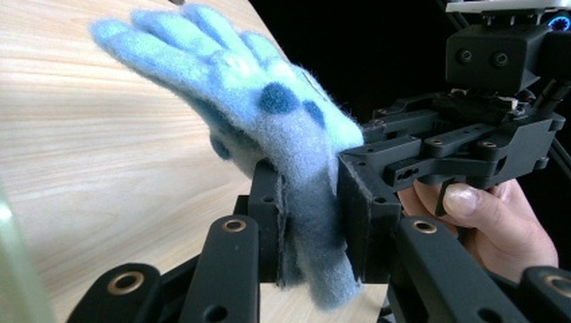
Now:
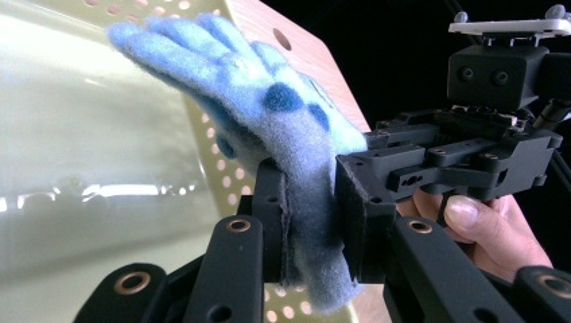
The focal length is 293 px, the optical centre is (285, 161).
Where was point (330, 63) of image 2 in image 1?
[250, 20]
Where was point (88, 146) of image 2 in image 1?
out of view
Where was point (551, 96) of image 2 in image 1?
moved
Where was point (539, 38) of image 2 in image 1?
moved
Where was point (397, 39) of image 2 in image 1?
out of view
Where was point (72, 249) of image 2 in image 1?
out of view
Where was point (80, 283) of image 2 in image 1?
out of view
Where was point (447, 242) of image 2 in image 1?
on the gripper
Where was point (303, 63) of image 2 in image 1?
hidden
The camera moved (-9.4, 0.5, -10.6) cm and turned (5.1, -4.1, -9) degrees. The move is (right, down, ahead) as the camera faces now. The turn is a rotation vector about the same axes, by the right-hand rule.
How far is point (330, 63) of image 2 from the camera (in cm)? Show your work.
In image 1: (250, 20)
Lens distortion: small
Without the rotation = (250, 20) rotated by (-5.1, 4.1, 9) degrees = (291, 49)
Shift in x = 291 - 330 = -39 px
Pixels from centre = 291 - 285 = 6 px
Depth = (focal length * move right - pixels from centre * move ahead) / shift = (293 * (-9.4) - 6 * (-10.6)) / (-39) = (-2754.2 - (-63.6)) / (-39) = -2690.6 / (-39) = 69.0 cm
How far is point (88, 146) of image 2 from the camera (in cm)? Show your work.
In image 1: out of view, so can't triangulate
Estimated depth ~ 18.9 cm
